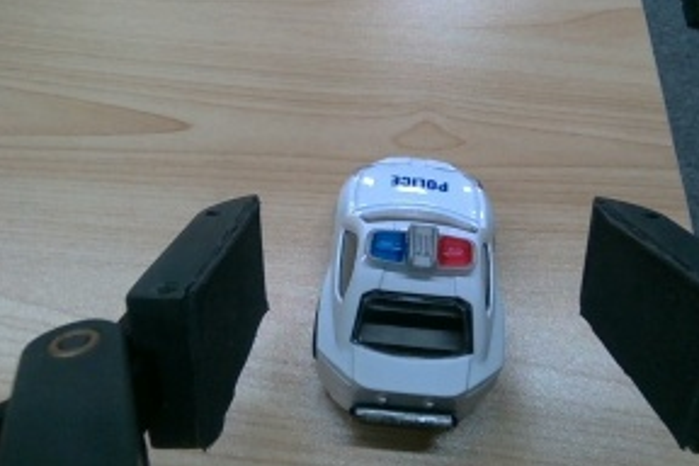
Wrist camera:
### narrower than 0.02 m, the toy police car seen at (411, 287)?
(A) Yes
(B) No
(B)

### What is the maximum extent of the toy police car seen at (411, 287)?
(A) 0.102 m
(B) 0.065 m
(B)

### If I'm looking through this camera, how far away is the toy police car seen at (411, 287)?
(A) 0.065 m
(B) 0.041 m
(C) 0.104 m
(C)

